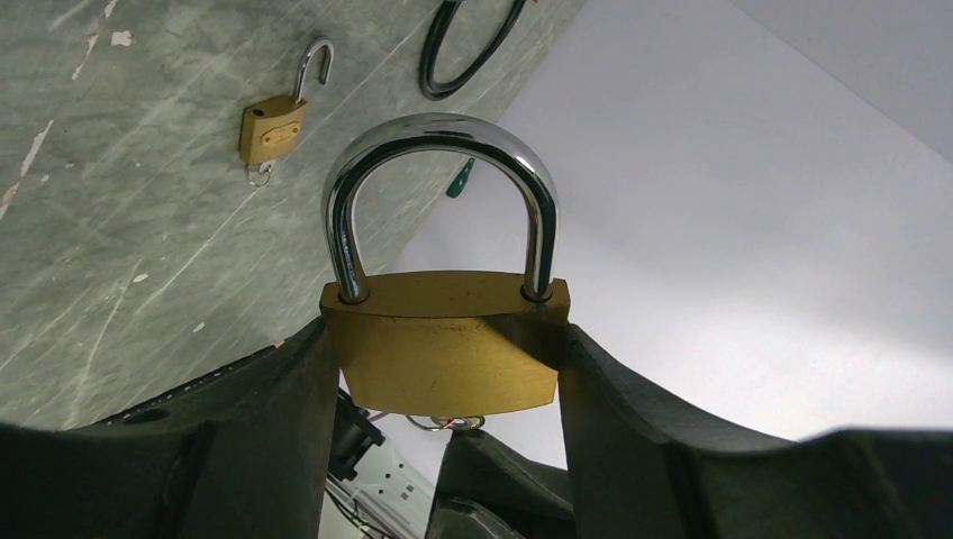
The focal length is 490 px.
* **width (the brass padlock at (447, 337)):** 0.05 metres
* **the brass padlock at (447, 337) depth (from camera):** 0.13 metres
